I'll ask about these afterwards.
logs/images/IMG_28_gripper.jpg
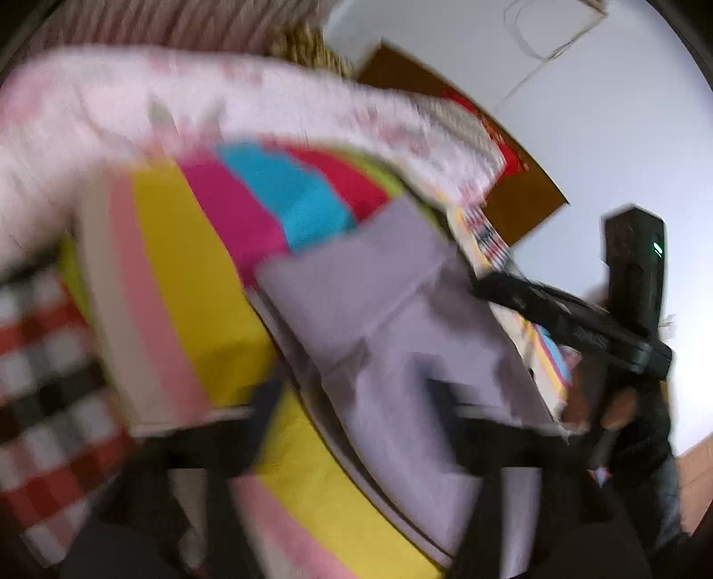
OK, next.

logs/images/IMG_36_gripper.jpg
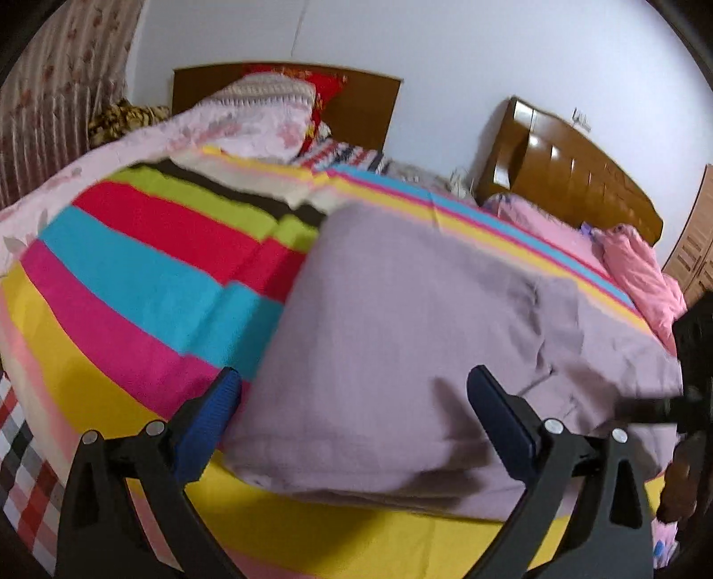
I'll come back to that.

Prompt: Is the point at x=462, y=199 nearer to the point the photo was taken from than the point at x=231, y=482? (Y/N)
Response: N

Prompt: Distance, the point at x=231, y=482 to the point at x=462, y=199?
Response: 137.2 centimeters

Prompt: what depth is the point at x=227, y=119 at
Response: 92.8 centimeters

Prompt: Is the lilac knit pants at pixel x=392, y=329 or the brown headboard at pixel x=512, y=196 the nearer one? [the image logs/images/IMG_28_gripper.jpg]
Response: the lilac knit pants

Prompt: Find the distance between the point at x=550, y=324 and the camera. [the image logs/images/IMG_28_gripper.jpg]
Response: 13.7 centimeters

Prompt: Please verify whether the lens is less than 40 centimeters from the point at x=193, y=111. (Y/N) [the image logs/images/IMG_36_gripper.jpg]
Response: N

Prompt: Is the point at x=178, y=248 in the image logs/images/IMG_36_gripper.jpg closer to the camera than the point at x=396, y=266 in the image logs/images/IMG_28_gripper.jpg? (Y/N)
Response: N

